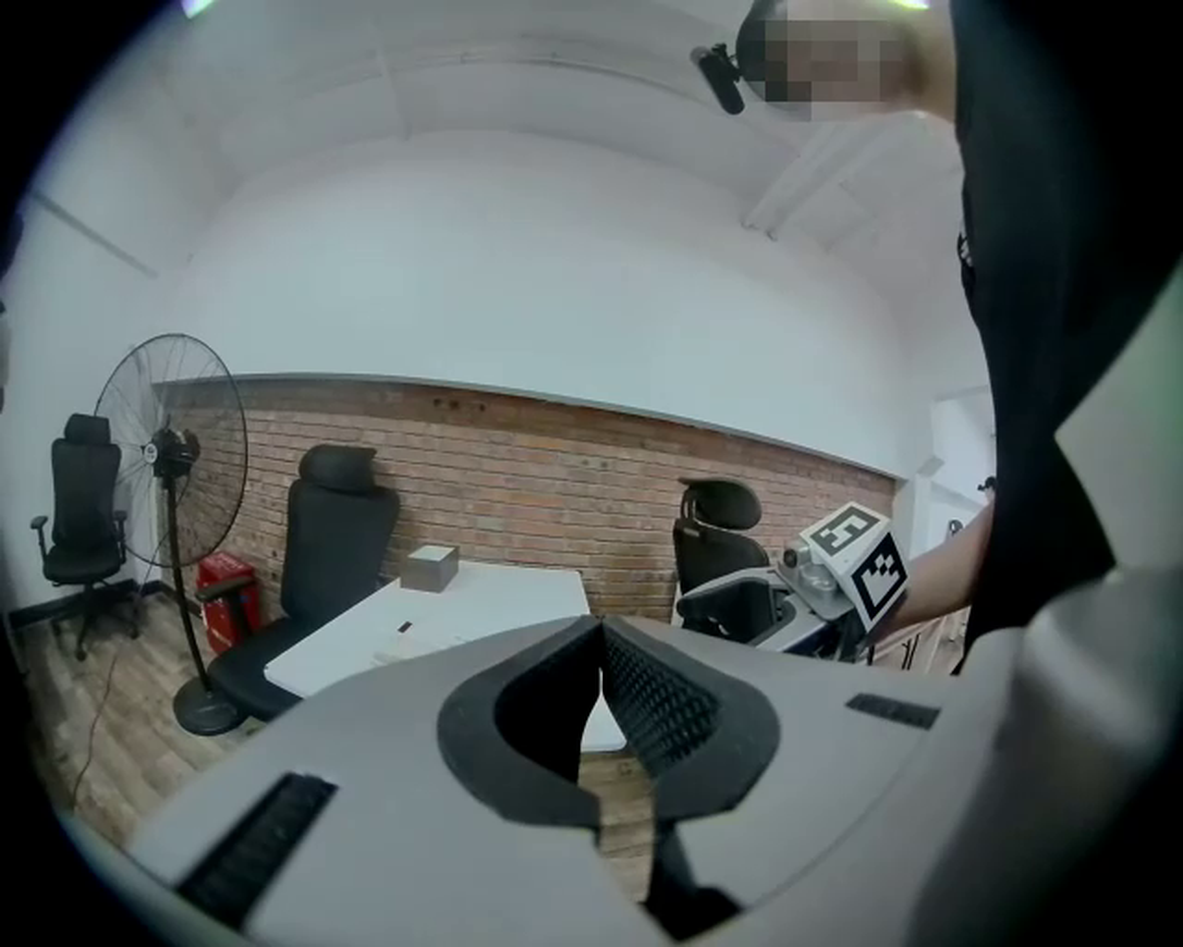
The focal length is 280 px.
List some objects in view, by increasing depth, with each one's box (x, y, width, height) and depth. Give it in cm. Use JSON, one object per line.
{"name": "small gray box", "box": [401, 546, 57, 46], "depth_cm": 71.4}
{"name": "black office chair", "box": [673, 477, 96, 117], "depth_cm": 81.5}

